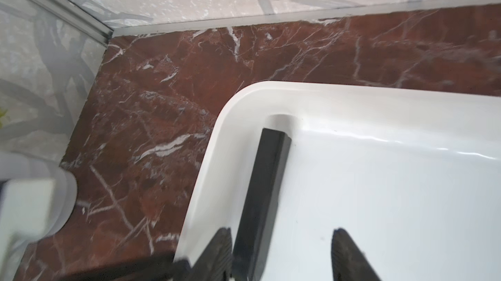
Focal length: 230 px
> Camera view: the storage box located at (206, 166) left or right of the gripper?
Left
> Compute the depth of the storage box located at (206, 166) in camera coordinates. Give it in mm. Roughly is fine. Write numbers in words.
Two hundred twenty-three millimetres
